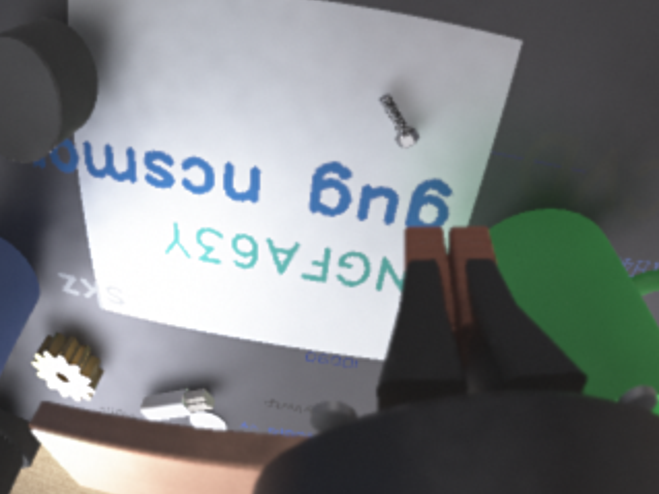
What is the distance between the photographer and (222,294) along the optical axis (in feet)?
0.803

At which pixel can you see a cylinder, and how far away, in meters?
(32, 87), 0.157 meters

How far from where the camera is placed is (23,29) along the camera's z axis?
153 mm

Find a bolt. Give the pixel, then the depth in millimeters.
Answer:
(399,122), 178 millimeters

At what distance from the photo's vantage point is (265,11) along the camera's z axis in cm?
16.4

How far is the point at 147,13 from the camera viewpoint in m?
0.167

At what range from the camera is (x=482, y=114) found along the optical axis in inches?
6.99

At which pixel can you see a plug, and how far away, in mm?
(176, 404), 287 mm

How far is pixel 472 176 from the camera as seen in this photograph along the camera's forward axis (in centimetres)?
19.3

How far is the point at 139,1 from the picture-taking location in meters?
0.164

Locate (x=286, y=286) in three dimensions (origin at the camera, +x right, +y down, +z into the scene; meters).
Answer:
(-0.021, 0.019, 0.237)

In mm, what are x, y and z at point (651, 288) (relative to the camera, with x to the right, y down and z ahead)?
(139, 20, 182)

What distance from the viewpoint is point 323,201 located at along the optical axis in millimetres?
208

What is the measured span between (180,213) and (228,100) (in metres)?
0.061

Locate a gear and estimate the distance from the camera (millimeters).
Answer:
(71, 362), 275 millimeters
